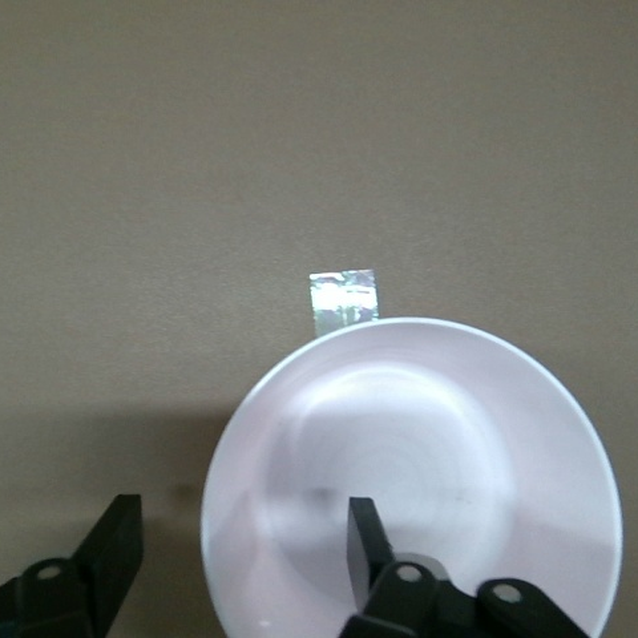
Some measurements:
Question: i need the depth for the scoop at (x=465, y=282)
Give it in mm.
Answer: I can't see the scoop here.

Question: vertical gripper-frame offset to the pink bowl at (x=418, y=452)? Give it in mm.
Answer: About 14 millimetres up.

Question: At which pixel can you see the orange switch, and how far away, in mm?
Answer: The camera can't see the orange switch from here.

